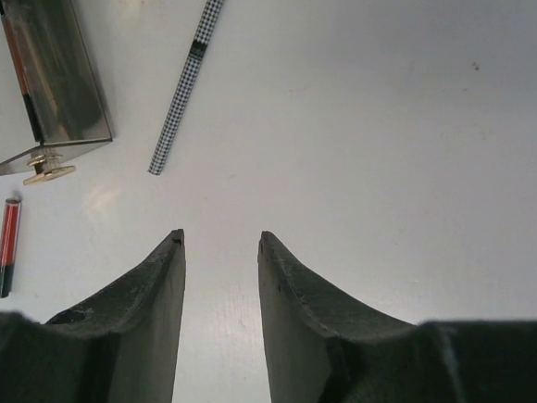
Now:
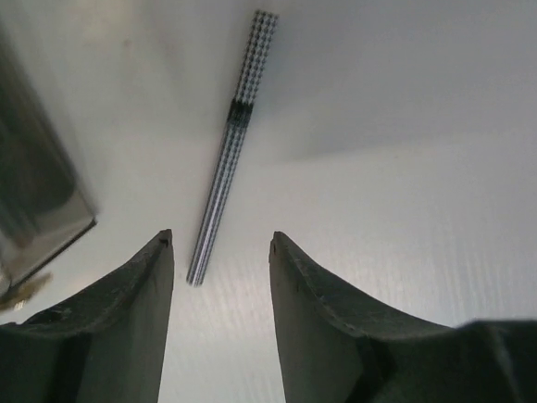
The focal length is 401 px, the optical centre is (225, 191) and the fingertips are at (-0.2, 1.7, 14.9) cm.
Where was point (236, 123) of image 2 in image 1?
[193, 57]
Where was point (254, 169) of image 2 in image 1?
[205, 92]
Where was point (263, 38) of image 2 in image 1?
[217, 1]
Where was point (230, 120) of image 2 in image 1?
[190, 55]
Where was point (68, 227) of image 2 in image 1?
[93, 141]
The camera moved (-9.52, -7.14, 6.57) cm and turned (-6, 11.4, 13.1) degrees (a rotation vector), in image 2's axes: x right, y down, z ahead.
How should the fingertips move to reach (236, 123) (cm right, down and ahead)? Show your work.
Match in image 1: (193, 57)
Lens distortion: small
With the camera's turn undone = (193, 57) rotated by (6, -11.4, -13.1) degrees = (70, 23)
Shift in x = 70 - 236 = -166 px
Pixels from centre = 70 - 225 = -155 px
Depth = (focal length × move right - pixels from centre × move ahead) / shift = (401 × (-9.52) - (-155) × 6.57) / (-166) = (-3817.52 - (-1018.35)) / (-166) = -2799.17 / (-166) = 16.9 cm
Right of the camera = (x - centre x) × depth / focal length = (236 - 225) × 16.9 / 401 = 0.5 cm
Down from the camera = (y - centre y) × depth / focal length = (123 - 191) × 16.9 / 401 = -2.9 cm
From the fingertips = (right, down, depth) - fingertips = (0.5, -2.9, 16.9) - (-0.2, 1.7, 14.9) = (0.7, -4.6, 2.0) cm
Would the fingertips close on that exact spot? no
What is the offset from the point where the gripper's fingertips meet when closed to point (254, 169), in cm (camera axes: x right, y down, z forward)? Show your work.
Match in image 1: (205, 92)
Lens distortion: small
With the camera's turn undone = (205, 92) rotated by (6, -11.4, -13.1) degrees = (93, 59)
Shift in x = 93 - 254 = -161 px
Pixels from centre = 93 - 225 = -132 px
Depth = (focal length × move right - pixels from centre × move ahead) / shift = (401 × (-9.52) - (-132) × 6.57) / (-161) = (-3817.52 - (-867.24)) / (-161) = -2950.28 / (-161) = 18.3 cm
Right of the camera = (x - centre x) × depth / focal length = (254 - 225) × 18.3 / 401 = 1.3 cm
Down from the camera = (y - centre y) × depth / focal length = (169 - 191) × 18.3 / 401 = -1.0 cm
From the fingertips = (right, down, depth) - fingertips = (1.3, -1.0, 18.3) - (-0.2, 1.7, 14.9) = (1.5, -2.7, 3.4) cm
Would the fingertips close on that exact spot? no
